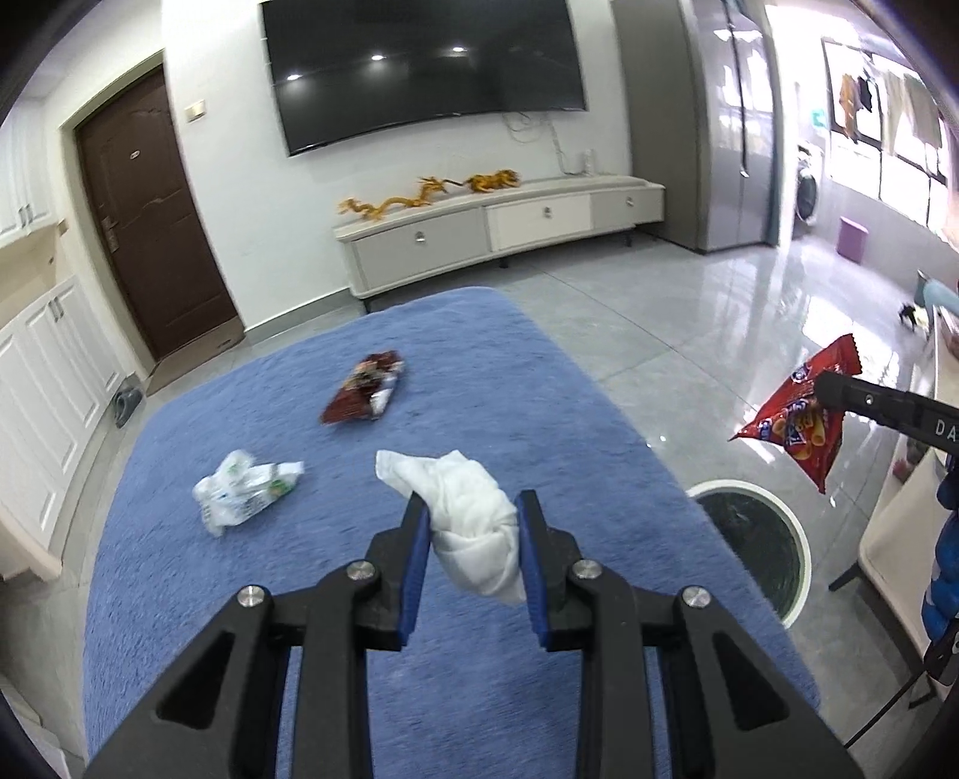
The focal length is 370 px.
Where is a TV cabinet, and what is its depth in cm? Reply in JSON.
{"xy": [498, 234], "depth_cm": 155.3}
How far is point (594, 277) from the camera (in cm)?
158.9
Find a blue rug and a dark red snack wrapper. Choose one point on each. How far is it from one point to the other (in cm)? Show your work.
Blue rug: at (540, 390), depth ≈ 32.0 cm
Dark red snack wrapper: at (364, 396), depth ≈ 32.1 cm
Gap in the image plane ≈ 15.6 cm
Depth gap = 32.1 − 32.0 = 0.1 cm
Distance = √(gap in the image plane² + depth gap²) = √(15.6² + 0.1²) = 15.6 cm
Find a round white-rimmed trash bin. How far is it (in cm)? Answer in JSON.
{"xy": [756, 540], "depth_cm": 40.9}
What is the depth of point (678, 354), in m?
1.072
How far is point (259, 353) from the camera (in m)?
1.557
